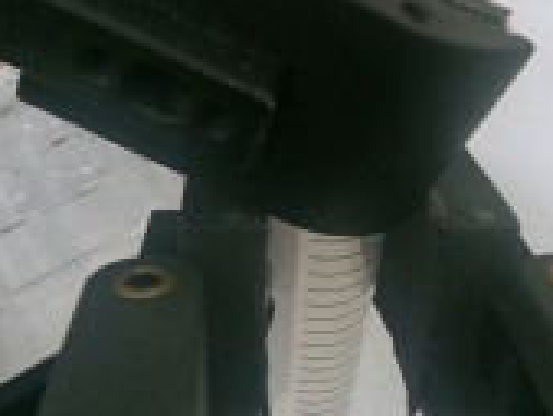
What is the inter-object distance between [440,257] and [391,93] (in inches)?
0.89

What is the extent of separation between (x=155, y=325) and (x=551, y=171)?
197 millimetres

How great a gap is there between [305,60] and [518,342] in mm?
40

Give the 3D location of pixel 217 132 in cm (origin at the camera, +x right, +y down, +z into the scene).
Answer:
(-0.7, -0.9, 8.0)

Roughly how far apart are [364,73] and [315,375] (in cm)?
6.1

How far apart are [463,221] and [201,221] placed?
3.2cm

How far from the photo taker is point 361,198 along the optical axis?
0.08 m

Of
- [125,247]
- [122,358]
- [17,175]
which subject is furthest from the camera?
[125,247]

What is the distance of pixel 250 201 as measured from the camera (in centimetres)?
8.1

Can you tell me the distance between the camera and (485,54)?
0.07 m

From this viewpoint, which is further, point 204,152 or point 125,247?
point 125,247

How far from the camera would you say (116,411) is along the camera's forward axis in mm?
64

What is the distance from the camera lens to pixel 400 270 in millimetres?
99

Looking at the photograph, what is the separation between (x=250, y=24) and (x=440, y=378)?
51 millimetres

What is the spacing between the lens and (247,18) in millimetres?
76

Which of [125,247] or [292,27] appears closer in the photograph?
[292,27]

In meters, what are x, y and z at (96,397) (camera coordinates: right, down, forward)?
(-0.017, 0.017, 0.066)

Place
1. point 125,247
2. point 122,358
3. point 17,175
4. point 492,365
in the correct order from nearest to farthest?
1. point 122,358
2. point 492,365
3. point 17,175
4. point 125,247

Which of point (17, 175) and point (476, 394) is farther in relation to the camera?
point (17, 175)

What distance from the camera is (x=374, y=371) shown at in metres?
0.20

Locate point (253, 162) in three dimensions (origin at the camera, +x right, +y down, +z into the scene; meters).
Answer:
(-0.003, -0.005, 0.082)

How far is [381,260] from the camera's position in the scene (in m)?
0.11

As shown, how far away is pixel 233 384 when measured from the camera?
9.3 centimetres
